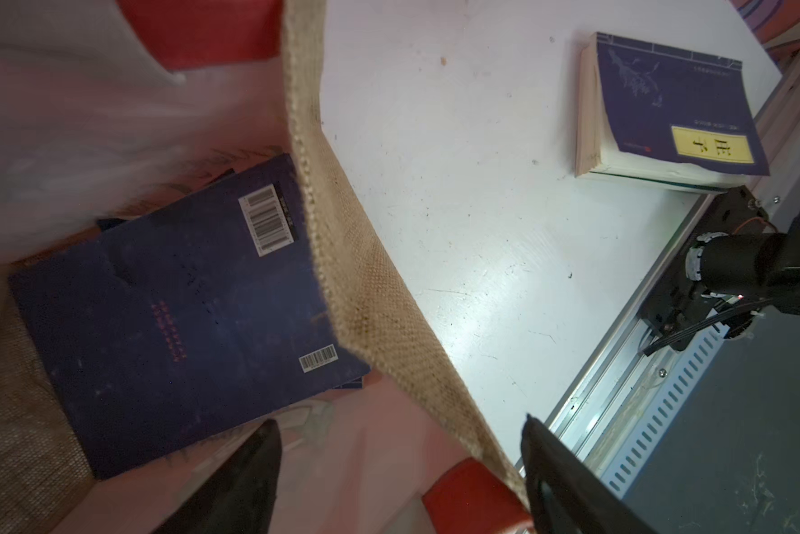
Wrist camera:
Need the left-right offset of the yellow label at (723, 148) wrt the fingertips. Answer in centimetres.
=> 33 right
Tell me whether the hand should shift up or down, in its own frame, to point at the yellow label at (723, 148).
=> up
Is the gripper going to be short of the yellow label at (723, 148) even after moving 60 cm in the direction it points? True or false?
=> false
